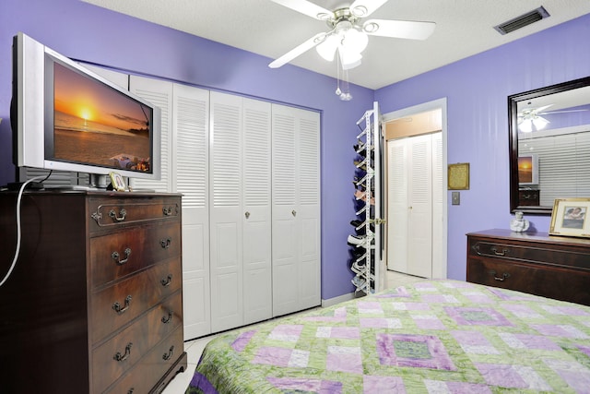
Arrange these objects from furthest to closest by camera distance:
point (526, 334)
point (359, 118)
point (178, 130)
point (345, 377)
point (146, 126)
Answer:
point (359, 118)
point (178, 130)
point (146, 126)
point (526, 334)
point (345, 377)

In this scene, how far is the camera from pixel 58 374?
4.24 ft

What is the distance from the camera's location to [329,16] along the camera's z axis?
1716 mm

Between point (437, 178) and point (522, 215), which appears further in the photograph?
point (437, 178)

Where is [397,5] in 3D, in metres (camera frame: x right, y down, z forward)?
(0.71, -1.32, 2.12)

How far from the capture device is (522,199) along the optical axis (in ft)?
8.59

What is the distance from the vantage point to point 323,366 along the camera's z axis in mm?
911

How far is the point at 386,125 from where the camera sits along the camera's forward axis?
4.96 meters

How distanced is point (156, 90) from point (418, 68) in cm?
259

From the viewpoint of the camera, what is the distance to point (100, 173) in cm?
169

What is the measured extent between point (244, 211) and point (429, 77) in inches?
96.2

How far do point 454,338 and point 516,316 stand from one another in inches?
15.5

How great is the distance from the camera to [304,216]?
3.30 m

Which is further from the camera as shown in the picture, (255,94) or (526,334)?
(255,94)

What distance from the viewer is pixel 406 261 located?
186 inches

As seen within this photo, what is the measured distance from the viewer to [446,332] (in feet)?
3.67

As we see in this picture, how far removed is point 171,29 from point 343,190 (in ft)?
7.62

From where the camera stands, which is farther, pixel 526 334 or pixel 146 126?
pixel 146 126

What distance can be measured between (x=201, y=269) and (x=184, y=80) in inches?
62.5

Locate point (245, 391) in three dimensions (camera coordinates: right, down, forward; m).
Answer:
(-0.13, 0.52, 0.81)

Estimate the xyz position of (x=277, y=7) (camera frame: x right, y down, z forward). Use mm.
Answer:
(-120, -1334, 2158)

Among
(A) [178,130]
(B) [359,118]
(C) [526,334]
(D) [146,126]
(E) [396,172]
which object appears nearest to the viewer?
(C) [526,334]

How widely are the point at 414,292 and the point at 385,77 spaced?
2690 mm
